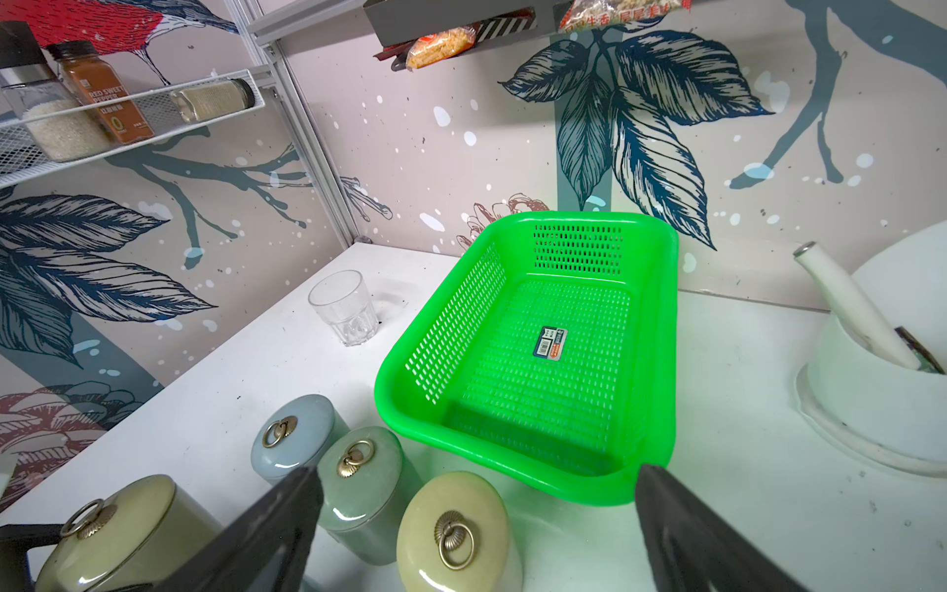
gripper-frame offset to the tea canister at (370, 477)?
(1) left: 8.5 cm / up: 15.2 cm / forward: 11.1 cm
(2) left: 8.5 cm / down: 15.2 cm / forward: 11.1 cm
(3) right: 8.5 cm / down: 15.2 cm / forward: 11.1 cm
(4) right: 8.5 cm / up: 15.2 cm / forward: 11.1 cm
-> 2
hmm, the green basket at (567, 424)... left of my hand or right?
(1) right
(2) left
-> 1
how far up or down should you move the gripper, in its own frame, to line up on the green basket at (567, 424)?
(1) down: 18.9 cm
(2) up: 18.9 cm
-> 1
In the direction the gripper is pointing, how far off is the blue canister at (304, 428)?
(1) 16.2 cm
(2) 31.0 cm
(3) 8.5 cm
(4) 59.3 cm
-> 1
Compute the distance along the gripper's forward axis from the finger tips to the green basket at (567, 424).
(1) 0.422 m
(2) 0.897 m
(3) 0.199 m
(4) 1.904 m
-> 3
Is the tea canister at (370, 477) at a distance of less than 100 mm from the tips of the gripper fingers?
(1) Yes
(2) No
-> 2
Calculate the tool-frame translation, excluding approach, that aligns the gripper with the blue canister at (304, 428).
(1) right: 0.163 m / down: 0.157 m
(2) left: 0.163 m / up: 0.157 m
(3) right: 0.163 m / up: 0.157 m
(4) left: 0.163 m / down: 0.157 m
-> 4
